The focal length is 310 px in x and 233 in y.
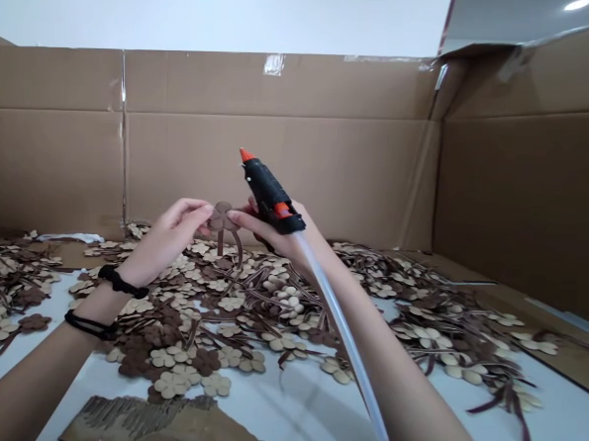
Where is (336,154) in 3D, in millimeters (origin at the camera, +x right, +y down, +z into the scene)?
(92, -216, 805)

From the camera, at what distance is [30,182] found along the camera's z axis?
1.951 feet

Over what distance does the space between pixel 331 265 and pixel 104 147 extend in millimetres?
625

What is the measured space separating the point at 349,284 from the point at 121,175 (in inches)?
23.83

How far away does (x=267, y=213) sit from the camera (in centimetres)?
30.4

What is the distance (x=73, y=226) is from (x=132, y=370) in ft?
1.739

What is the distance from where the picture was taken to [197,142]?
68.6 cm

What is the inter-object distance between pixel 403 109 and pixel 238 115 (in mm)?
380

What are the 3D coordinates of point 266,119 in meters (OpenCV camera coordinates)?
(-0.061, -0.313, 0.712)

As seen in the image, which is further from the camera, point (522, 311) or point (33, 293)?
point (522, 311)

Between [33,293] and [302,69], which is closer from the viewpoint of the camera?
[33,293]

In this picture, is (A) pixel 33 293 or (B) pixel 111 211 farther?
(B) pixel 111 211

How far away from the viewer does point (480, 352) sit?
1.784 ft

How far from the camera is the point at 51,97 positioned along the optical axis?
52.6 centimetres

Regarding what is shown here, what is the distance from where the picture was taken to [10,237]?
63.3 cm

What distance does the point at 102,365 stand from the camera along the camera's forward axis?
1.203 feet

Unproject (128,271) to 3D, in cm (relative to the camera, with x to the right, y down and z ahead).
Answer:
(-14.8, 6.5, 26.1)

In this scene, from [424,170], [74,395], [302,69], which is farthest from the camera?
[424,170]

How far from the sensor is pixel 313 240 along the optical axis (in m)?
0.322

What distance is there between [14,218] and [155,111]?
20.53 inches

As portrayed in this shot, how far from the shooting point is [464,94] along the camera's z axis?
79.4cm

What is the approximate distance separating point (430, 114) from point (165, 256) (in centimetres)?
78.8

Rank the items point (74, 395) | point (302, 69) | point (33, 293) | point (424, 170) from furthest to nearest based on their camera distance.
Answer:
point (424, 170) > point (302, 69) > point (33, 293) > point (74, 395)
